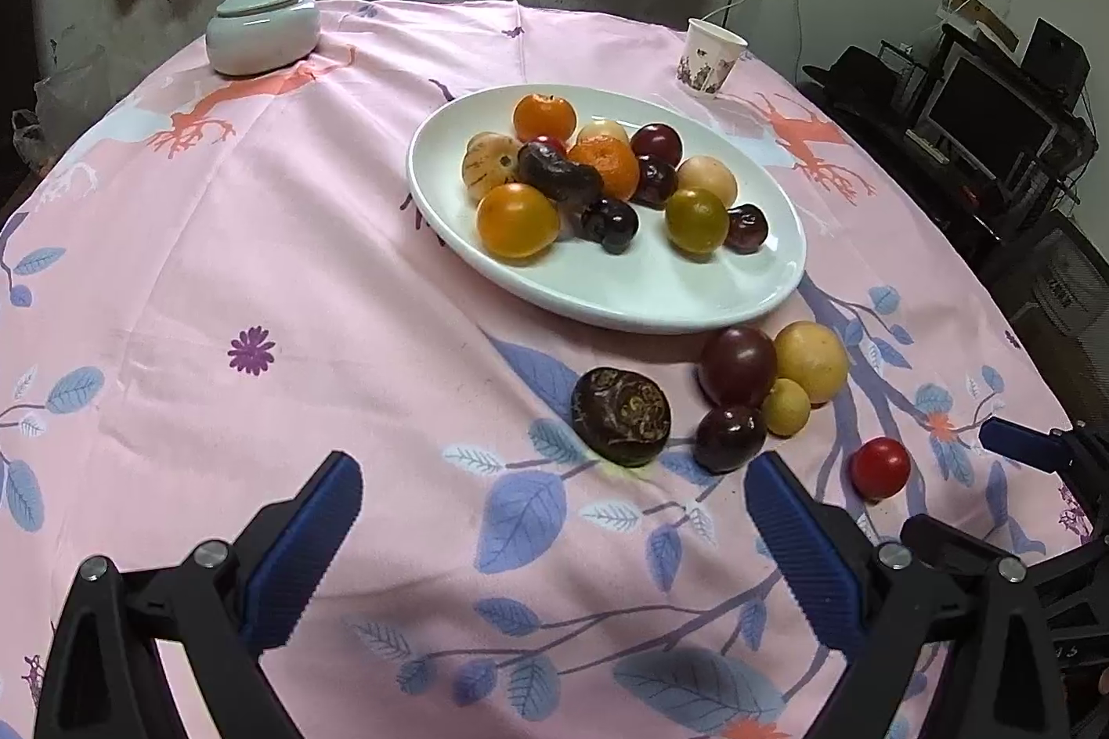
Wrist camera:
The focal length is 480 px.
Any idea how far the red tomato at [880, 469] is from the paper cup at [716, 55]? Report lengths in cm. 45 cm
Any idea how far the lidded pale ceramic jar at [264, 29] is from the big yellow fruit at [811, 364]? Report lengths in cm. 55 cm
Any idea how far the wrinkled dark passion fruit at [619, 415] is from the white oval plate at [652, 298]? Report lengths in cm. 9 cm
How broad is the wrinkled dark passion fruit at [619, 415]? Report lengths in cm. 4 cm
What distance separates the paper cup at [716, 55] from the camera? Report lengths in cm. 45 cm
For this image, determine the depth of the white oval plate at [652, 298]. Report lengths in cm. 25 cm
